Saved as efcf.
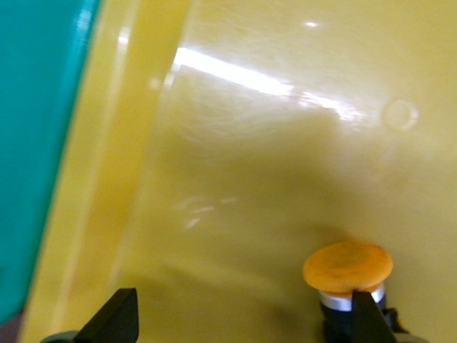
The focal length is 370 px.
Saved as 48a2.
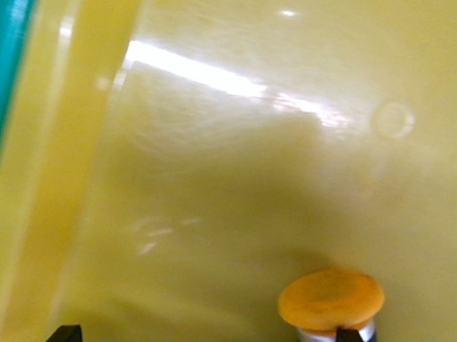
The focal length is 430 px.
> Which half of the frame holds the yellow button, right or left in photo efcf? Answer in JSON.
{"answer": "right"}
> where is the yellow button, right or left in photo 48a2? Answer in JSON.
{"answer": "right"}
